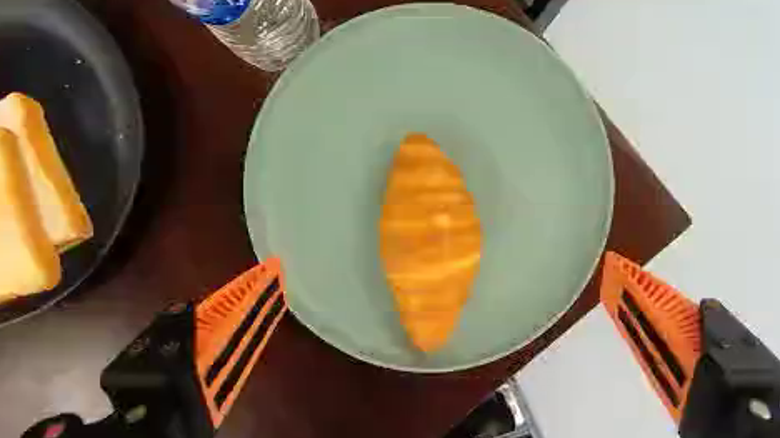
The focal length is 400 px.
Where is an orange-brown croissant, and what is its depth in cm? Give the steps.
Location: (430, 242)
Edge pixels: (430, 140), (430, 350)
Span in the image = 350 − 140 = 210 px
True span ≈ 13.8 cm
Distance = focal length × true span ÷ span in the image = 400 × 13.8 ÷ 210 = 26.3 cm
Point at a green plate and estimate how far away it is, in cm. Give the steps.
Location: (544, 127)
Edge pixels: (244, 187), (614, 187)
Span in the image = 614 − 244 = 370 px
True span ≈ 25.6 cm
Distance = focal length × true span ÷ span in the image = 400 × 25.6 ÷ 370 = 27.7 cm
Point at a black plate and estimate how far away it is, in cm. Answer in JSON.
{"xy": [112, 109], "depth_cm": 28.6}
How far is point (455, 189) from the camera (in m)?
0.260
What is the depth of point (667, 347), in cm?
12.8
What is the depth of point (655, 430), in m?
0.968
